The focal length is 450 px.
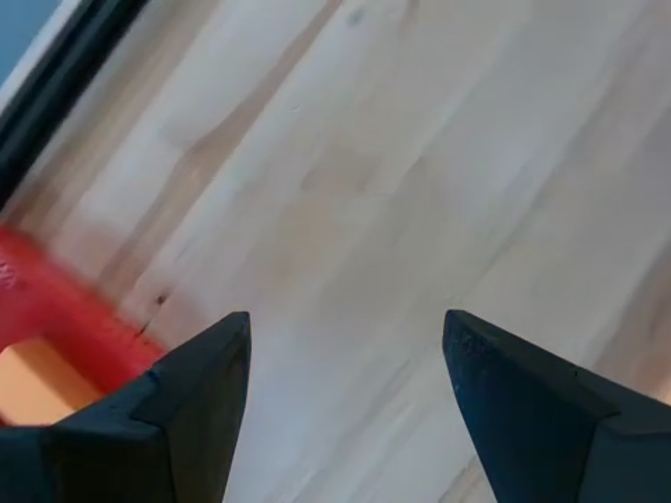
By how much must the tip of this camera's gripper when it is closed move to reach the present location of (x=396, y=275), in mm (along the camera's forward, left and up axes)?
(141, -29, 7)

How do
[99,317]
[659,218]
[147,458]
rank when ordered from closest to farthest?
1. [147,458]
2. [99,317]
3. [659,218]

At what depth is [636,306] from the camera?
0.817ft

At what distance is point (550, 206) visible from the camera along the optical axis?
250 mm

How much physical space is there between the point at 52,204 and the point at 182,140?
0.09m

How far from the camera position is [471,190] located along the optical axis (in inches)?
9.89

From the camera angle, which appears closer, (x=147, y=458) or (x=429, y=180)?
(x=147, y=458)

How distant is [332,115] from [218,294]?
118mm

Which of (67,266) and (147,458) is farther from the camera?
(67,266)

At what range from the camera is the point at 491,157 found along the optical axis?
9.89 inches

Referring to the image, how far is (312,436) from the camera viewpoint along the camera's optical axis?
0.25 m

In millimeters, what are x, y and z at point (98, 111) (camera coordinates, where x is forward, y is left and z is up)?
(255, 138, 82)

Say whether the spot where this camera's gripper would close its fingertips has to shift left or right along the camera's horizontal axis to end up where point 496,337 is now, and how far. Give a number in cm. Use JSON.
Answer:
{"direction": "right", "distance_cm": 2.7}

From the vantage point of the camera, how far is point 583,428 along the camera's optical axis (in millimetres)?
62

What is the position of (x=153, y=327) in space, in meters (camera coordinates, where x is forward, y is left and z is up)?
(0.253, 0.105, -0.044)

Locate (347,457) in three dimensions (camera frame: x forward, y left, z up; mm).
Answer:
(250, -6, -115)

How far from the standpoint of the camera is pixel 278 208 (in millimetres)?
253

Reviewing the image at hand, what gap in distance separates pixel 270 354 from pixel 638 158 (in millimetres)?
226

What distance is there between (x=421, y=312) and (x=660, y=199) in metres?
0.14

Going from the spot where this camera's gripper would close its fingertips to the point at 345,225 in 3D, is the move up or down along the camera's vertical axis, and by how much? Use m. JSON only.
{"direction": "up", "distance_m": 0.034}

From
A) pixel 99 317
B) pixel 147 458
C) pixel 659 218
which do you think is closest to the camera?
pixel 147 458

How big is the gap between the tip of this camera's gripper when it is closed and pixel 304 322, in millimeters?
145

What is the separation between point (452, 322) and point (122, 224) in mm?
214

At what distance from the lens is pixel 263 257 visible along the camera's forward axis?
252 millimetres

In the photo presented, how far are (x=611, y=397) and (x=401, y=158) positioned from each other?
0.653 feet

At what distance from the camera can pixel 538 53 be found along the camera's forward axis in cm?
25.2

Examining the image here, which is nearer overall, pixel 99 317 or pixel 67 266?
pixel 99 317
